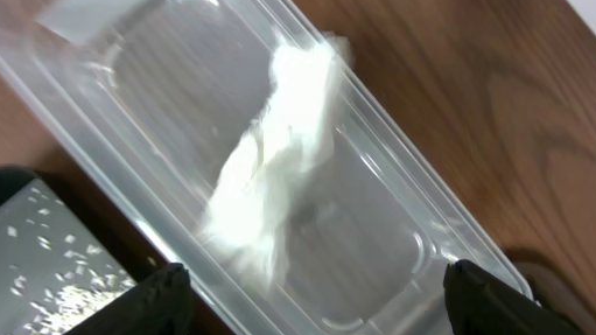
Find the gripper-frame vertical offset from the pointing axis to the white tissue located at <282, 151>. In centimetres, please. Down 5.7 centimetres.
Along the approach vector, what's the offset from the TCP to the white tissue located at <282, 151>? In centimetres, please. Roughly 18.7 centimetres.
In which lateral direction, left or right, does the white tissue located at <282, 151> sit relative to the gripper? Left.
